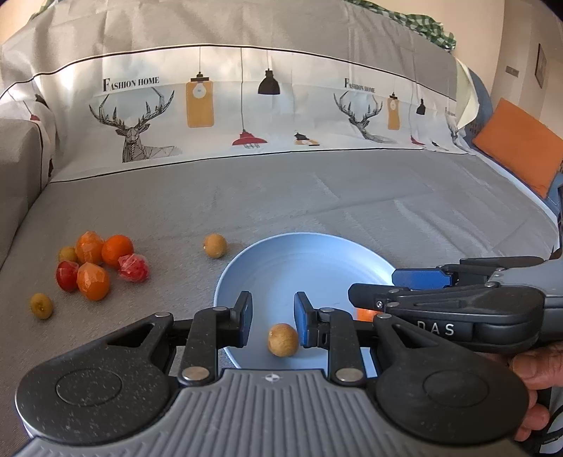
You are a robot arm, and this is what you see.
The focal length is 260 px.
[request] Which is the far one, the printed deer cover located at column 141, row 123 or the light blue plate located at column 310, row 260?
[reply] The printed deer cover.
[request] the lone longan located at column 215, row 245 how wide
Report lengths in cm.
[reply] 2.7 centimetres.
[request] Find the real distance, not the image one, between the printed deer cover located at column 141, row 123 and the brown longan located at column 283, row 339. Report lengths in cm.
[reply] 51.7 centimetres.
